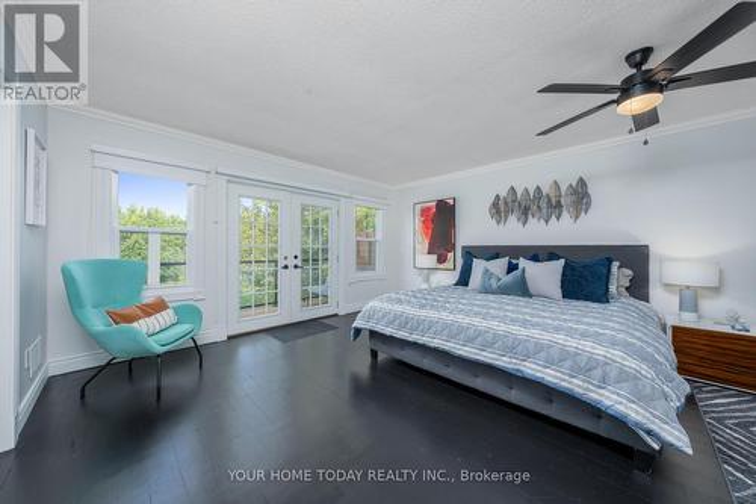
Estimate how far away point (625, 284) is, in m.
3.330
